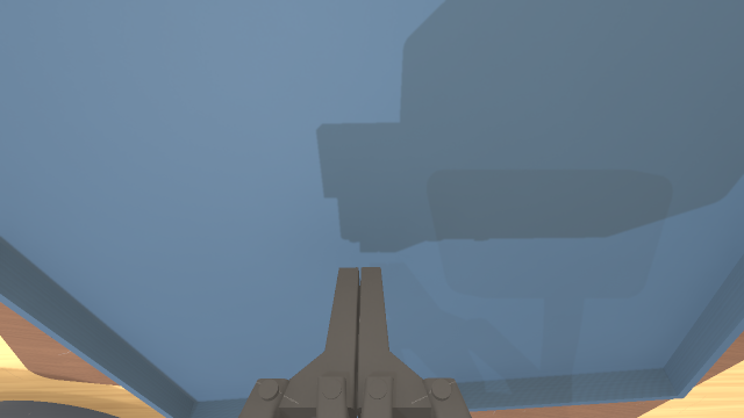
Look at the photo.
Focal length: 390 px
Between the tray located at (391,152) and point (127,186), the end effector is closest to the tray.
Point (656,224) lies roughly 4.0 inches from the fingertips.
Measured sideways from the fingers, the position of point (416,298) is 0.9 inches to the right.
